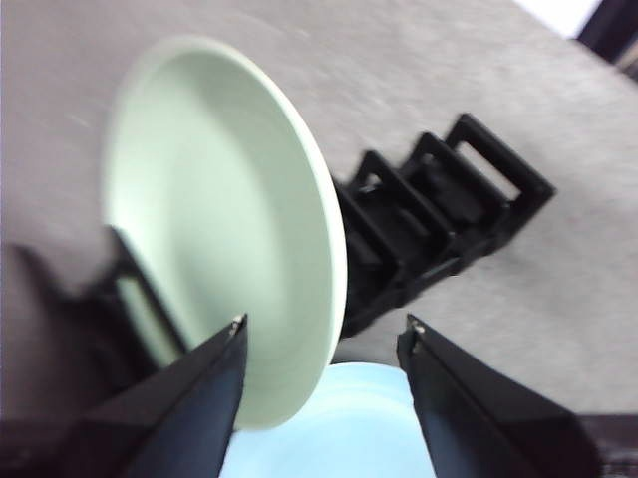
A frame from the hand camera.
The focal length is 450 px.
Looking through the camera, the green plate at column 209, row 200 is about 267 millimeters away.
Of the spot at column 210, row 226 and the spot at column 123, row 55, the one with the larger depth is the spot at column 123, row 55.
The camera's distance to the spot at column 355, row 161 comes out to 489 millimeters.
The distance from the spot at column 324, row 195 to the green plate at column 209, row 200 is 112 millimeters.
